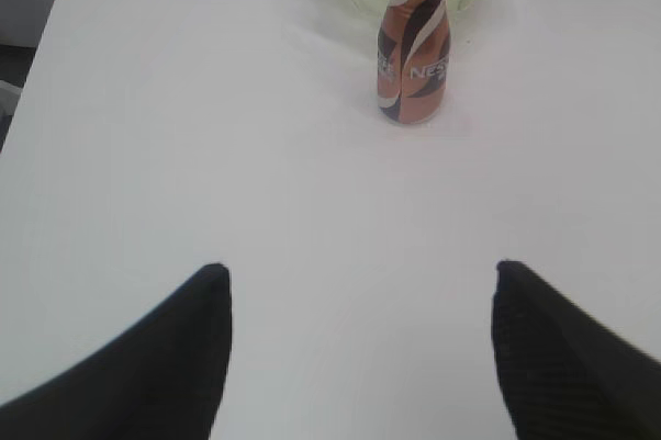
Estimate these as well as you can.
How far forward is the bottle, measured from the fingertips along where the gripper points, in inches? Roughly is fine. 12
in gripper-cam coordinates, is the bottle an up move or a down move? up
The gripper must shift which way to line up with the bottle, left or right? right
